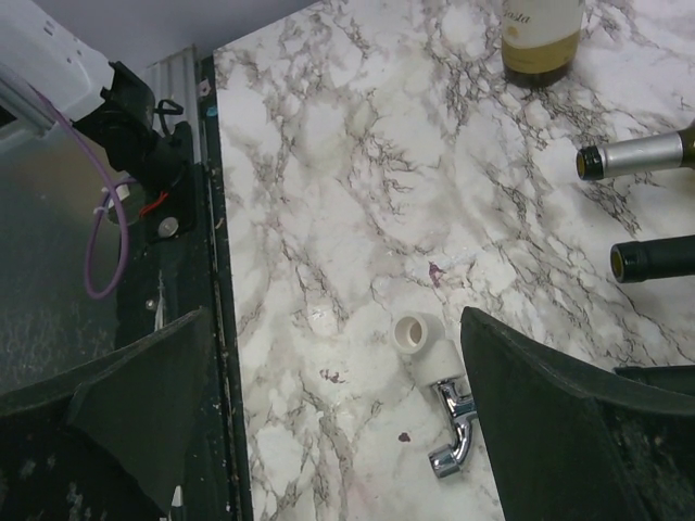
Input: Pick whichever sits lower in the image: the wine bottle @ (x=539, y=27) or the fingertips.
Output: The fingertips
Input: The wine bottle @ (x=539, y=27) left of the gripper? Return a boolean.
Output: False
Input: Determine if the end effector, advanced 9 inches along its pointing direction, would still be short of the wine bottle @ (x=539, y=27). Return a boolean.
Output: True
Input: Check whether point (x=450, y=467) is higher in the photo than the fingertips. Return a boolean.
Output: False
